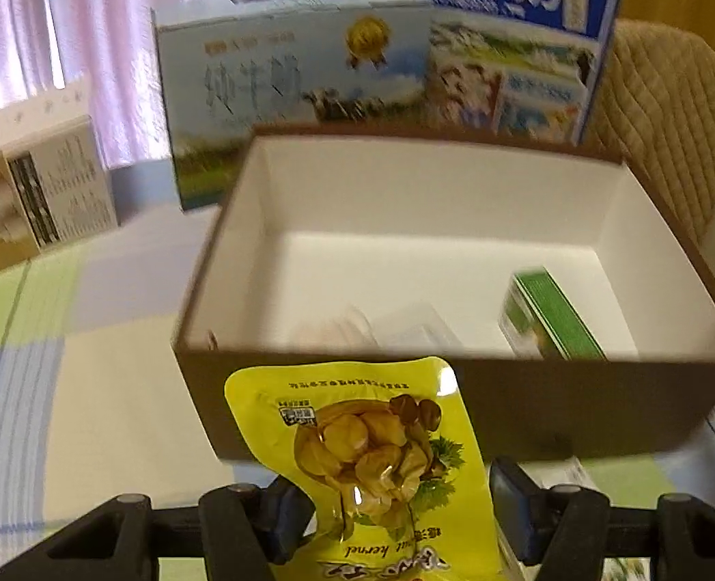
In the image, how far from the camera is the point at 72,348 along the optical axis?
1.276ft

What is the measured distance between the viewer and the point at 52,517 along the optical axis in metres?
0.281

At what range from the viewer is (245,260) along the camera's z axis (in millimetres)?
403

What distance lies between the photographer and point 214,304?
0.308m

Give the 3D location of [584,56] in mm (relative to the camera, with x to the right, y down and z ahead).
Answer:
(246, -272, 492)

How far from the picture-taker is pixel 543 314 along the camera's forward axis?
1.141ft

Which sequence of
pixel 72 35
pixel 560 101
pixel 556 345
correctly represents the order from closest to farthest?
pixel 556 345, pixel 560 101, pixel 72 35

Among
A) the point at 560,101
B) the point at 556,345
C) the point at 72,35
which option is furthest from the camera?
the point at 72,35

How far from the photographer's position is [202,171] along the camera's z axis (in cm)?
49.8

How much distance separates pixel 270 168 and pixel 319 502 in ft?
1.193

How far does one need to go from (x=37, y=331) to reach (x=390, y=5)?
45.1 centimetres

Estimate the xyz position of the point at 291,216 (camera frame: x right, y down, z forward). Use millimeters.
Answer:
(-64, -71, 482)

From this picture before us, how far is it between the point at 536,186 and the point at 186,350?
0.348m

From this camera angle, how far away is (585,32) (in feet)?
1.550

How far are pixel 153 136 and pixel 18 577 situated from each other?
1539mm

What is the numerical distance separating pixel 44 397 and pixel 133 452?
0.104 metres

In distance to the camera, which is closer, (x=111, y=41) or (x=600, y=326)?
(x=600, y=326)

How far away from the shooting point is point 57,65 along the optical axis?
1.119 m

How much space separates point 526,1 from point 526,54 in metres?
0.065

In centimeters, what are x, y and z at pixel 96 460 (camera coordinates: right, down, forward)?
(-19.0, 11.5, 31.7)

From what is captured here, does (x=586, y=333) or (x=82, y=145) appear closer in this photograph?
(x=586, y=333)

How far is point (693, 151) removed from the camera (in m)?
0.746
